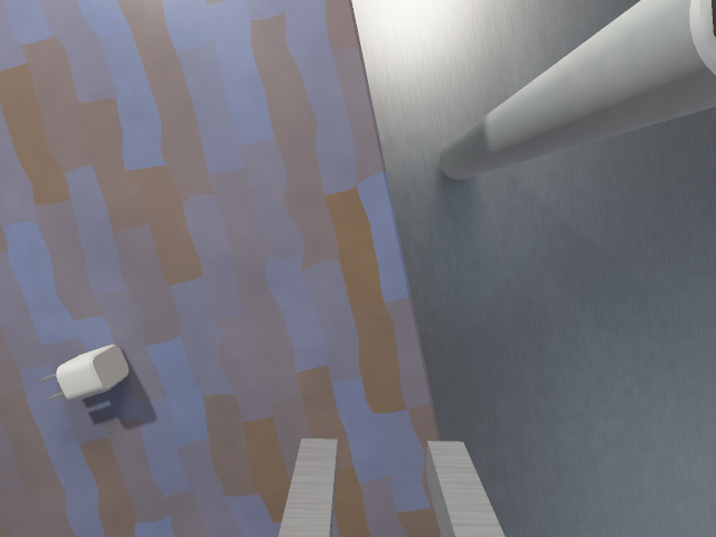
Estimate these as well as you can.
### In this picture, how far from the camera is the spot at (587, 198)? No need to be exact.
Somewhere near 37 inches.

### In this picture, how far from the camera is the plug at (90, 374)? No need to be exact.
Somewhere near 9 inches.

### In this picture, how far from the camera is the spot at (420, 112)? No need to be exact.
Somewhere near 36 inches.

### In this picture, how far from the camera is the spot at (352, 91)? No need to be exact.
Somewhere near 10 inches.

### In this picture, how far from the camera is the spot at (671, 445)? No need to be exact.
Somewhere near 40 inches.

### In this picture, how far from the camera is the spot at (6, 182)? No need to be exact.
Somewhere near 10 inches.

